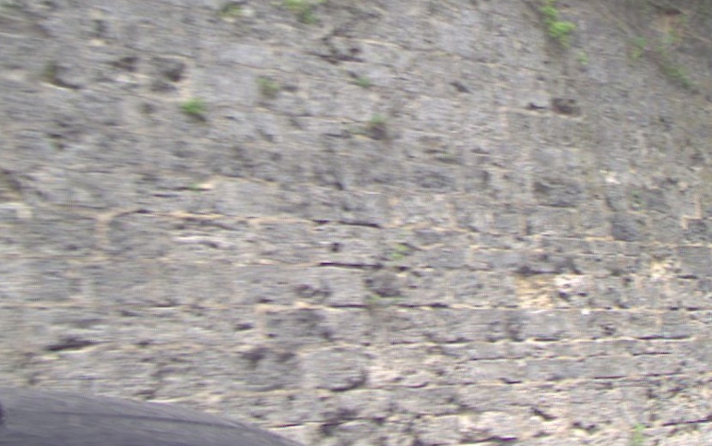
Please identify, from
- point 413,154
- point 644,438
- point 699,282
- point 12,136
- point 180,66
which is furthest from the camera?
point 699,282

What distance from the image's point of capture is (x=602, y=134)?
8.59 metres

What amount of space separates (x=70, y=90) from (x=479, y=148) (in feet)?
11.1

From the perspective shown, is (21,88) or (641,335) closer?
(21,88)

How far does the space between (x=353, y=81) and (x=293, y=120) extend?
2.23 ft

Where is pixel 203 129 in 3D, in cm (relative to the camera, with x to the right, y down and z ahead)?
(-107, -62, 641)

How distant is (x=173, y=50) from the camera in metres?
6.44

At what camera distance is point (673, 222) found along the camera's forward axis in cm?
878

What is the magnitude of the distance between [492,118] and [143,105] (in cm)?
313

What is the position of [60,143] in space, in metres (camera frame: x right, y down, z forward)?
(-1.88, -0.48, 5.82)

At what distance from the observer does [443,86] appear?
768 cm

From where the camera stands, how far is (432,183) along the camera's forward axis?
7.33 m

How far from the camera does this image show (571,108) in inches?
334

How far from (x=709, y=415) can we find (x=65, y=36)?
20.8 ft

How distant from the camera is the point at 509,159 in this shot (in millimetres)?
7808

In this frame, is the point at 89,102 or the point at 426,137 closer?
the point at 89,102

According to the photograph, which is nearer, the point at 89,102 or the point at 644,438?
the point at 89,102

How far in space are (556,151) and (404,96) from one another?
65.5 inches

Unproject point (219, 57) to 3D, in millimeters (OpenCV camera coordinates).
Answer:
(-986, -1141, 6660)

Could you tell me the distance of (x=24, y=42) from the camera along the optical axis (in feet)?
19.3

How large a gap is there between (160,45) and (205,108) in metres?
0.50

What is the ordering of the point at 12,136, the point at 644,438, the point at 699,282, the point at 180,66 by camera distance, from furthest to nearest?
the point at 699,282 > the point at 644,438 > the point at 180,66 > the point at 12,136

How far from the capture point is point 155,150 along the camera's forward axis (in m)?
6.16
